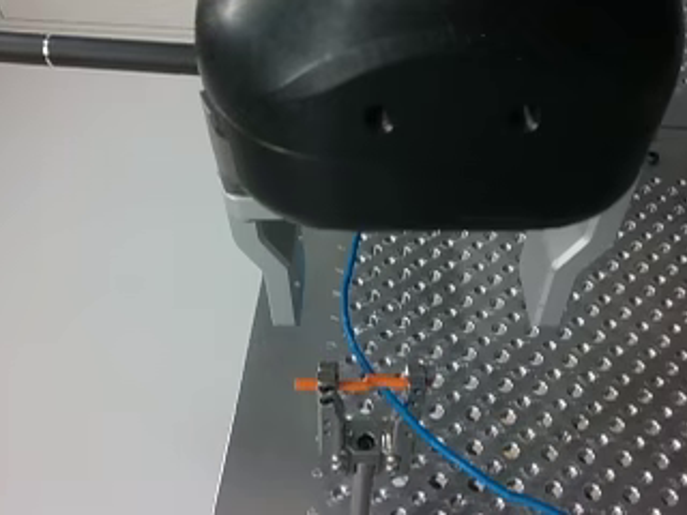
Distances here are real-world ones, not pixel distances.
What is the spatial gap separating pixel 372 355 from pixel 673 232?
24.0cm

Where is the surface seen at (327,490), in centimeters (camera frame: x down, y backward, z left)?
(11.9, -33.1, 0.8)

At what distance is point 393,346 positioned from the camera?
390 millimetres

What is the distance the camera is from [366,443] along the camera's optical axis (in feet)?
0.737

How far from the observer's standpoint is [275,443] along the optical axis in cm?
34.8

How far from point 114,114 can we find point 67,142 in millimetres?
51

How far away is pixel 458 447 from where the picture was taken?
13.67 inches

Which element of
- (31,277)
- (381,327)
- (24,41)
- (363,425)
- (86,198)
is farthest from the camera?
(24,41)

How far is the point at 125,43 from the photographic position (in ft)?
2.130

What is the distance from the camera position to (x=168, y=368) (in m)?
0.400

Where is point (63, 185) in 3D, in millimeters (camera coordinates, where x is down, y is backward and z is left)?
(-55, -518, 217)

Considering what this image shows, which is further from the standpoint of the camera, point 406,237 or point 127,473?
point 406,237

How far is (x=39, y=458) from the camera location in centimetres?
36.1

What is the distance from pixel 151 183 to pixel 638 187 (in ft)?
1.230

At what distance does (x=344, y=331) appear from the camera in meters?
0.391

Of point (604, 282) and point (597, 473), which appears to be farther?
point (604, 282)

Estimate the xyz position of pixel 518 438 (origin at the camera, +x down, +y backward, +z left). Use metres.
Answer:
(0.099, -0.350, -0.095)

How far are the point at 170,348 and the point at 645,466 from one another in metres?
0.283

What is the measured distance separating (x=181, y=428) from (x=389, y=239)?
0.182m

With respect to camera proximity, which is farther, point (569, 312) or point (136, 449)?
point (569, 312)

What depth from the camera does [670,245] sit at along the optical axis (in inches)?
17.63

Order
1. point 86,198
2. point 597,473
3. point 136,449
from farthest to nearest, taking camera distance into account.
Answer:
point 86,198
point 136,449
point 597,473

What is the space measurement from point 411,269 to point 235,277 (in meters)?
0.122
